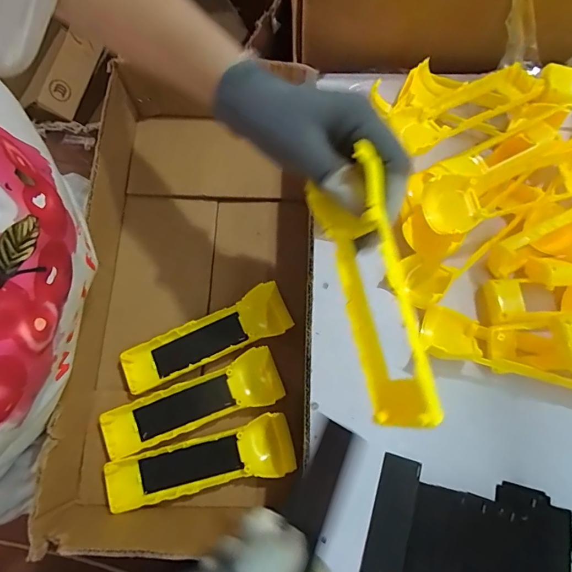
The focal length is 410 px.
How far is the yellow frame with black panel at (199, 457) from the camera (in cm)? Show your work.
Opposite edges: (104, 483), (292, 441)
Real span ≈ 17.1 cm
Span in pixels = √((292 − 104)² + (483 − 441)²) = 193 px
Distance = focal length × real span ÷ span in pixels = 410 × 17.1 ÷ 193 = 36.3 cm
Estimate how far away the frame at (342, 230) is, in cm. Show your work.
Opposite edges: (354, 145), (423, 428)
Real span ≈ 17.4 cm
Span in pixels = √((423 − 354)² + (428 − 145)²) = 291 px
Distance = focal length × real span ÷ span in pixels = 410 × 17.4 ÷ 291 = 24.5 cm
